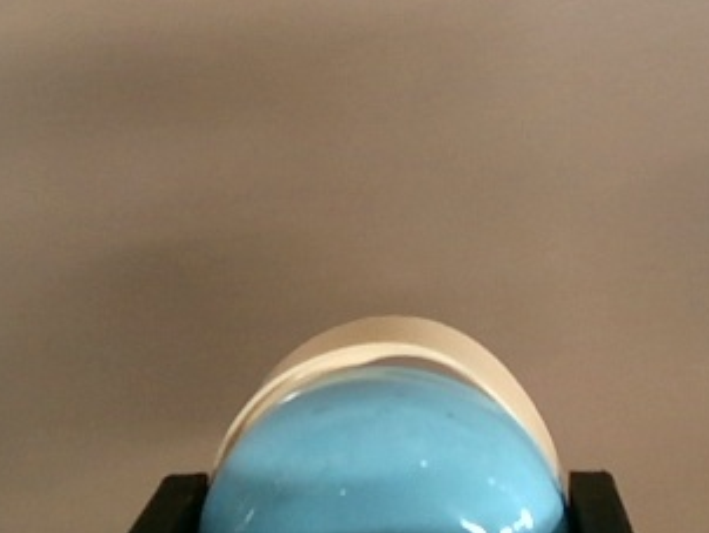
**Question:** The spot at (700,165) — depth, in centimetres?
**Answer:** In camera coordinates, the spot at (700,165) has a depth of 29.0 centimetres.

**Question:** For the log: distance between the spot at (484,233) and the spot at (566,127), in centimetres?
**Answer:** As the crow flies, the spot at (484,233) to the spot at (566,127) is 4.4 centimetres.

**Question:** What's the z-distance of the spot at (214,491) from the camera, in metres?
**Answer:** From the lens, the spot at (214,491) is about 0.140 metres away.

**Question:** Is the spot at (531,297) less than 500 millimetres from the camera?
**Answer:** yes

